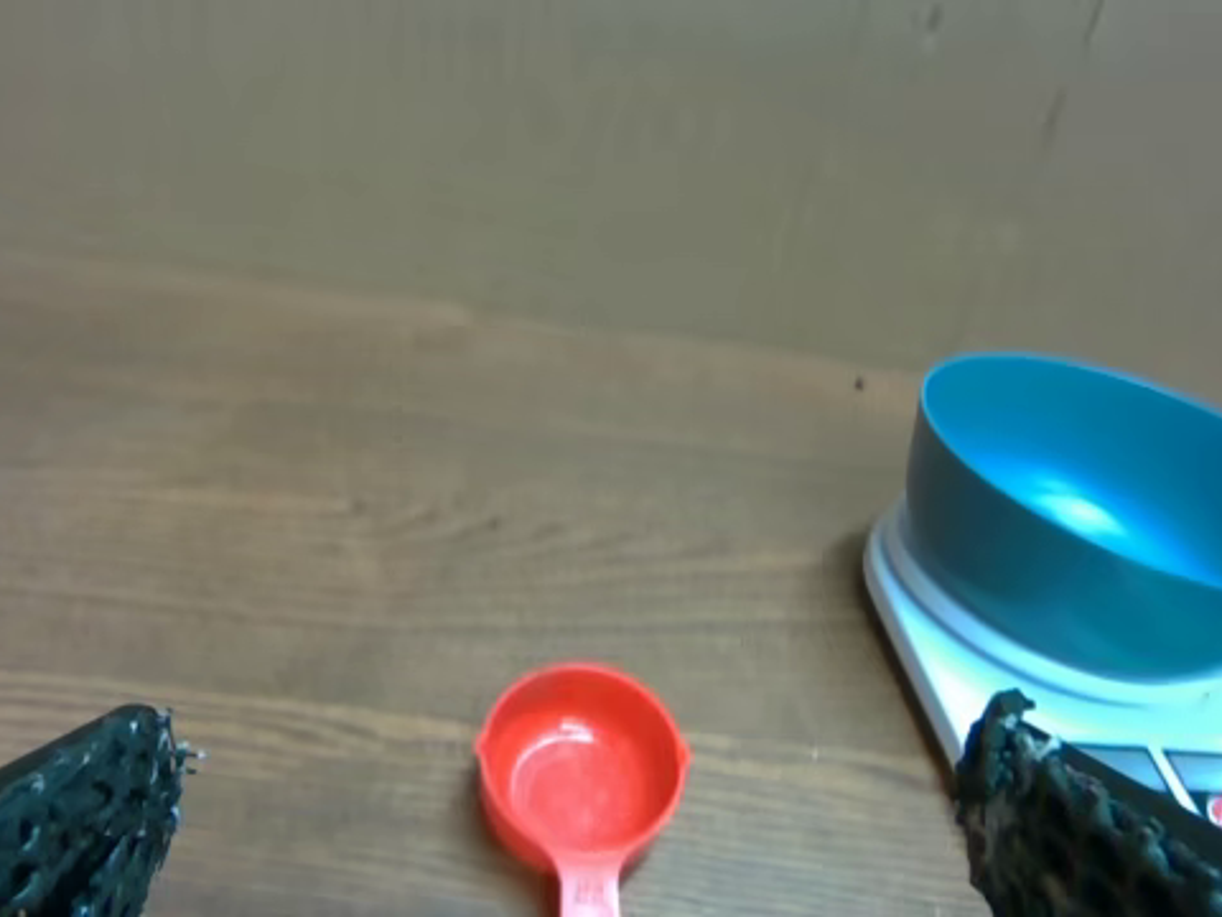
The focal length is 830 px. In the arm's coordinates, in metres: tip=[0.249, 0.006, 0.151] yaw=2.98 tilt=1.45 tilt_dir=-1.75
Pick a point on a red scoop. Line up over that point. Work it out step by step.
Red scoop: at (581, 747)
Going straight down, the gripper lands: below the image
Error right in the image ≈ 0.025 m
Error up in the image ≈ 0.122 m
Image right, in the arm's axes = (cos(yaw), sin(yaw)) = (cos(2.98), sin(2.98)) = (-0.987, 0.161)
Image up, in the arm's axes = (-sin(yaw), cos(yaw)) = (-0.161, -0.987)
Move = error right × image right + error up × image up = 0.025 × (-0.987, 0.161) + 0.122 × (-0.161, -0.987) = (-0.044, -0.116) m
Goal = tip + move = (0.249, 0.006) + (-0.044, -0.116) = (0.205, -0.110) m
Length of the move = √((-0.044)² + (-0.116)²) = 0.124 m
Lined up before moving (within 0.02 m)? 0.124 ≥ 0.02, so no
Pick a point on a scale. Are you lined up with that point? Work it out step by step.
Scale: at (1207, 739)
Going straight down, the gripper lands: below the image
Error right in the image ≈ 0.263 m
Error up in the image ≈ 0.142 m
Image right, in the arm's axes = (cos(yaw), sin(yaw)) = (cos(2.98), sin(2.98)) = (-0.987, 0.161)
Image up, in the arm's axes = (-sin(yaw), cos(yaw)) = (-0.161, -0.987)
Move = error right × image right + error up × image up = 0.263 × (-0.987, 0.161) + 0.142 × (-0.161, -0.987) = (-0.282, -0.098) m
Goal = tip + move = (0.249, 0.006) + (-0.282, -0.098) = (-0.033, -0.092) m
Length of the move = √((-0.282)² + (-0.098)²) = 0.299 m
Lined up (within 0.02 m)? 0.299 ≥ 0.02, so no
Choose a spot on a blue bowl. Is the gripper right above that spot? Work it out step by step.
Blue bowl: at (1113, 467)
Going straight down, the gripper lands: below the image
Error right in the image ≈ 0.273 m
Error up in the image ≈ 0.267 m
Image right, in the arm's axes = (cos(yaw), sin(yaw)) = (cos(2.98), sin(2.98)) = (-0.987, 0.161)
Image up, in the arm's axes = (-sin(yaw), cos(yaw)) = (-0.161, -0.987)
Move = error right × image right + error up × image up = 0.273 × (-0.987, 0.161) + 0.267 × (-0.161, -0.987) = (-0.312, -0.220) m
Goal = tip + move = (0.249, 0.006) + (-0.312, -0.220) = (-0.063, -0.214) m
Length of the move = √((-0.312)² + (-0.220)²) = 0.382 m
Lined up (within 0.02 m)? 0.382 ≥ 0.02, so no
